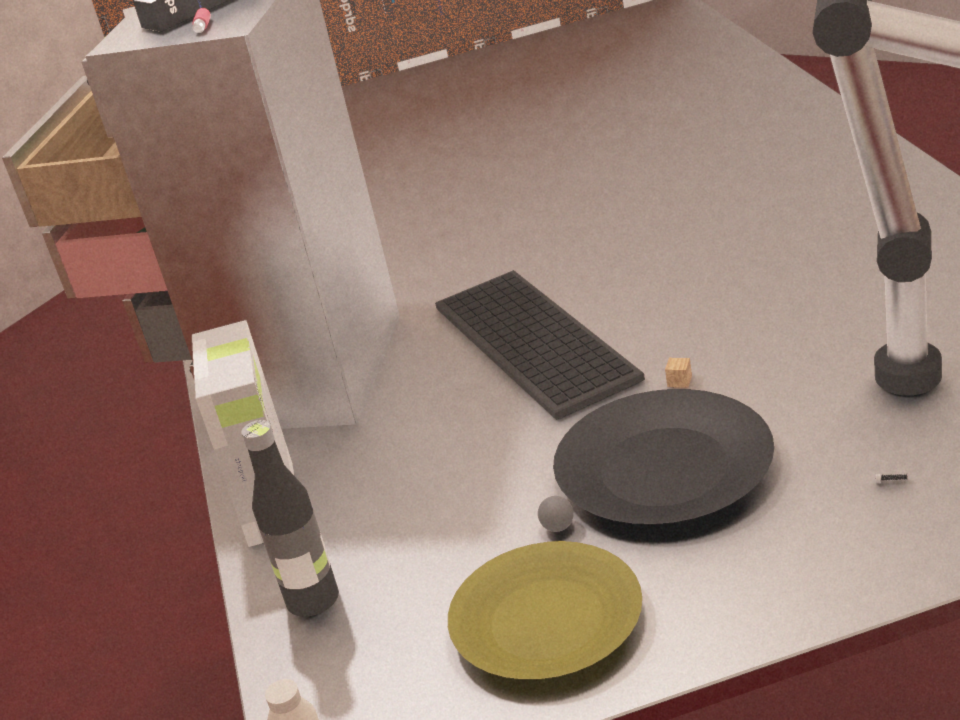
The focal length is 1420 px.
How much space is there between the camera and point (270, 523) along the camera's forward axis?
4.805ft

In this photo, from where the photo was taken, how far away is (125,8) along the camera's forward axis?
2686 mm

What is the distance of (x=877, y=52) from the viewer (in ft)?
13.828

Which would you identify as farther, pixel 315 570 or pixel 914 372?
pixel 914 372

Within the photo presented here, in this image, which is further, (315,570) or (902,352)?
(902,352)

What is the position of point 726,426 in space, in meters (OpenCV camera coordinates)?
(0.289, 0.078, 1.659)

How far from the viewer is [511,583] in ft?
4.933

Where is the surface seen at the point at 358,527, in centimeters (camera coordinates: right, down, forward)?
(-14.1, 19.5, 164.6)

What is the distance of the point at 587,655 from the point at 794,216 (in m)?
0.919

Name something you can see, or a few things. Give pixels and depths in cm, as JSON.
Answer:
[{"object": "bottle", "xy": [288, 527], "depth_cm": 146.8}, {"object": "plate", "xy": [663, 456], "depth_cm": 164.5}]

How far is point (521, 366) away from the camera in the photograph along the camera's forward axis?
1.838 metres

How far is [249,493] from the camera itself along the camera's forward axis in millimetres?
1616

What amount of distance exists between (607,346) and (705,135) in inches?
25.92

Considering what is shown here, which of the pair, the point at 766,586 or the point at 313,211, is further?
the point at 313,211

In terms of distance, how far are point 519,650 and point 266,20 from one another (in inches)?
29.81

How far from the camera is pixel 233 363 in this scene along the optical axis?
62.49 inches

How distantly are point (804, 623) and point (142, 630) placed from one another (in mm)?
1611

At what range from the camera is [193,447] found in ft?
10.350
